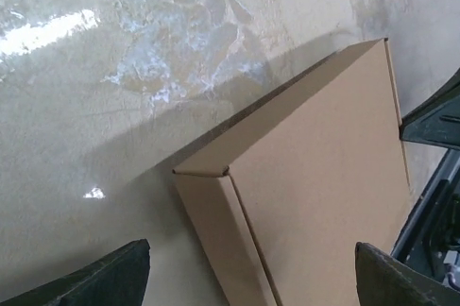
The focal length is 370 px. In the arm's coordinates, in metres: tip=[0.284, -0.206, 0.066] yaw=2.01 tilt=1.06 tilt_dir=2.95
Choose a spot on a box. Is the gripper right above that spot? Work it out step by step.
Box: at (303, 181)
Where the gripper would land: (219, 241)
Offset right in the image ≈ 0.048 m
Offset up in the image ≈ 0.025 m
Image right, in the arm's axes = (cos(yaw), sin(yaw)) = (cos(2.01), sin(2.01)) = (-0.425, 0.905)
Image up, in the arm's axes = (-sin(yaw), cos(yaw)) = (-0.905, -0.425)
Move = offset right · image right + offset up · image up = 0.048 · (-0.425, 0.905) + 0.025 · (-0.905, -0.425) = (-0.043, 0.033) m
Target = tip + move = (0.284, -0.206) + (-0.043, 0.033) = (0.241, -0.173) m
Distance to move = √((-0.043)² + 0.033²) = 0.054 m
Lined up (within 0.02 m)? 0.054 ≥ 0.02, so no
